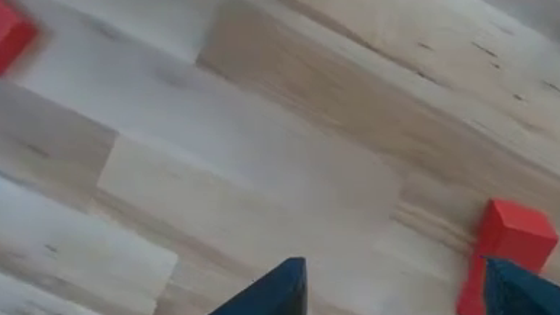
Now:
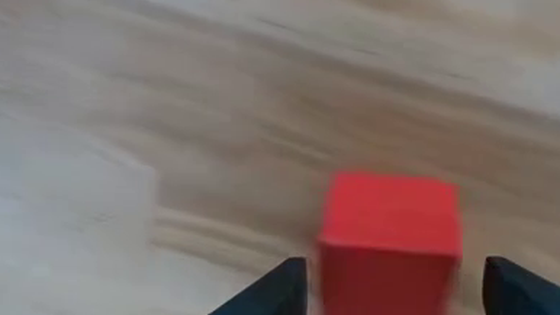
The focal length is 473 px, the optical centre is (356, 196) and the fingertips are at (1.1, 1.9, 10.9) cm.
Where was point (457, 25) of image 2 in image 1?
out of view
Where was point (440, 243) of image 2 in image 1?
[546, 233]
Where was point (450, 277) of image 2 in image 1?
[554, 250]
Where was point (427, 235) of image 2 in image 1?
[540, 230]
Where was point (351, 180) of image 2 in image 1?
[505, 203]
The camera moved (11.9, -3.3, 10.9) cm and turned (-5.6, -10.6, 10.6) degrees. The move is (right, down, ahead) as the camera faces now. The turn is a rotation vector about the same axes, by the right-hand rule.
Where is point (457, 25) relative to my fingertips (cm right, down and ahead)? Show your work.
Same point in image 1: out of view, so can't triangulate
Depth: about 11.3 cm
Right of the camera = (x - centre x) * depth / focal length = (457 - 356) * 11.3 / 473 = 2.4 cm
Down from the camera = (y - centre y) * depth / focal length = (25 - 196) * 11.3 / 473 = -4.1 cm
Offset = (right, down, depth) - fingertips = (2.4, -4.1, 11.3) - (1.1, 1.9, 10.9) = (1.3, -6.0, 0.4) cm
Is that point where the fingertips would close? no
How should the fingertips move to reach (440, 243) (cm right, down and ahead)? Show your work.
Same point in image 1: (546, 233)
Lens distortion: small
With the camera's turn undone = (546, 233) rotated by (5.6, 10.6, -10.6) degrees = (657, 140)
Parallax in x = 657 - 440 = 217 px
Pixels from centre = 657 - 356 = 301 px
Depth = (focal length * move right - pixels from centre * move ahead) / parallax = (473 * 11.9 - 301 * 10.9) / 217 = (5628.7 - 3280.9) / 217 = 2347.8 / 217 = 10.8 cm
Right of the camera = (x - centre x) * depth / focal length = (440 - 356) * 10.8 / 473 = 1.9 cm
Down from the camera = (y - centre y) * depth / focal length = (243 - 196) * 10.8 / 473 = 1.1 cm
Offset = (right, down, depth) - fingertips = (1.9, 1.1, 10.8) - (1.1, 1.9, 10.9) = (0.8, -0.8, -0.1) cm
Is that point where the fingertips would close? yes
